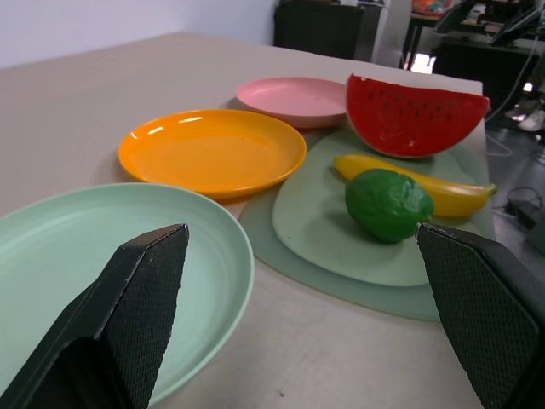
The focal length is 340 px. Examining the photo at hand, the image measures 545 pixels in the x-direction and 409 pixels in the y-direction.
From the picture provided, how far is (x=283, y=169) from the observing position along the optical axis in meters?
0.334

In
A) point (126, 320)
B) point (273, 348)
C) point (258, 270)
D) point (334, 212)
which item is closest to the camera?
point (126, 320)

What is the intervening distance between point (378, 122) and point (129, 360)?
37.2 cm

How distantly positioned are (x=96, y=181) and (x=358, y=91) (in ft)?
0.968

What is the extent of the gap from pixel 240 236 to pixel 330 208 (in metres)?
0.099

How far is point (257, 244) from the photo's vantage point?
258 mm

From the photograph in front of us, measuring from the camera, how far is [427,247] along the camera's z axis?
3.74 inches

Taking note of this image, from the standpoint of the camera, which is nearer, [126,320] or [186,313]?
[126,320]

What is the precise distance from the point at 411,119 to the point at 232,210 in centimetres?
22.7

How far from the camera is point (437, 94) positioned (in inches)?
14.09

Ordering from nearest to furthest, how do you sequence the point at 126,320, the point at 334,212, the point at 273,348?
the point at 126,320
the point at 273,348
the point at 334,212

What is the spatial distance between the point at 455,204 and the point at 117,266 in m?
0.284

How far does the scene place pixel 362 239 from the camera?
0.264m

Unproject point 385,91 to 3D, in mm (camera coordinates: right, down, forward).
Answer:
(127, -130, 376)

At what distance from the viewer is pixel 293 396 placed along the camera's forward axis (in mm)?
170

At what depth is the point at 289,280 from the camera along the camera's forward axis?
0.234 meters

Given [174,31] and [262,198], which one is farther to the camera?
[174,31]

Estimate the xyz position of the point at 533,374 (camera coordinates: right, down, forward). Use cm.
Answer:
(4.4, 2.9, 5.6)

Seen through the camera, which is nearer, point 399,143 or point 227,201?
point 227,201

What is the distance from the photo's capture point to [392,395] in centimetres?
17.4

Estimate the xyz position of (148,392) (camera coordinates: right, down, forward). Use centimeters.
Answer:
(-2.6, 4.0, 7.1)

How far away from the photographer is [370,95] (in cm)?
38.1

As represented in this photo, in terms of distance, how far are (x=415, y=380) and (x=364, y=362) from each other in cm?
2.8
